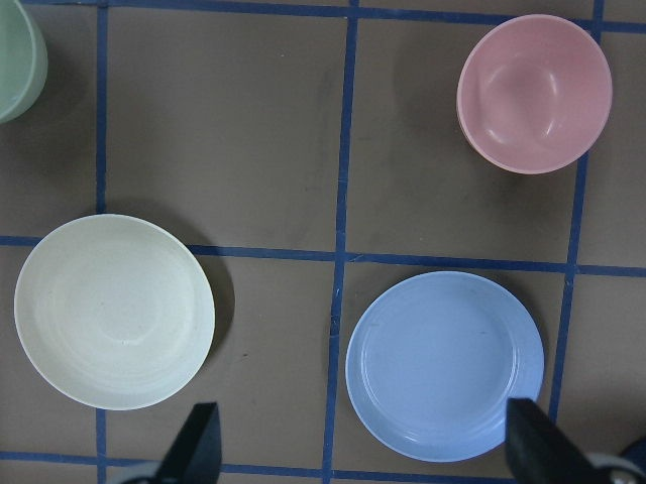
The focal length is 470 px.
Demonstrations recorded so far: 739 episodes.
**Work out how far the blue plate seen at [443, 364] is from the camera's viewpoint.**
~19.3 inches

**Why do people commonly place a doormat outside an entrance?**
A doormat allows people to wipe dirt and moisture from their shoes before entering.

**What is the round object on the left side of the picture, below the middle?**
It is a plate.

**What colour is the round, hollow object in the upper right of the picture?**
It is pink.

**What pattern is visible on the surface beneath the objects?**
The surface is marked with a grid of dark blue lines.

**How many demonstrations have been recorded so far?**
739 episodes

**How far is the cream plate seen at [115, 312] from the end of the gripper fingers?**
~15.5 inches

